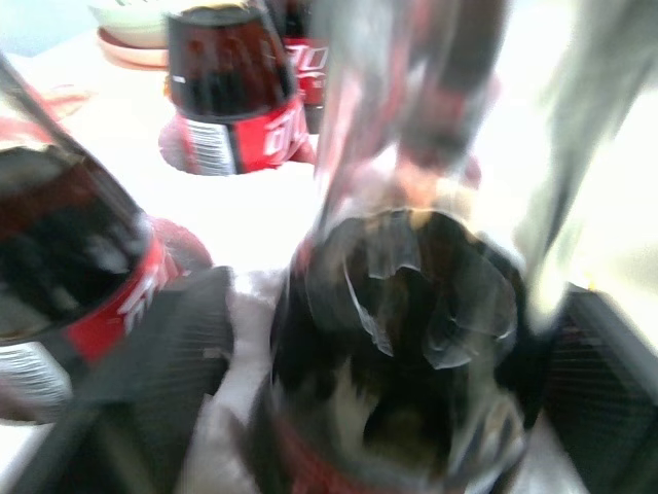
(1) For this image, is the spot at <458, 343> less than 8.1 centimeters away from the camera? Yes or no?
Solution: Yes
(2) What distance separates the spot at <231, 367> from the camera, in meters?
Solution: Approx. 0.093 meters
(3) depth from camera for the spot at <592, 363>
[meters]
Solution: Approx. 0.065 meters
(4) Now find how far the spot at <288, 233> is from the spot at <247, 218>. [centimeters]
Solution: Approx. 1.6 centimeters
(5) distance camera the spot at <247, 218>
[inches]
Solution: Approx. 5.3 inches
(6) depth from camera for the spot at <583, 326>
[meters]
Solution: Approx. 0.069 meters
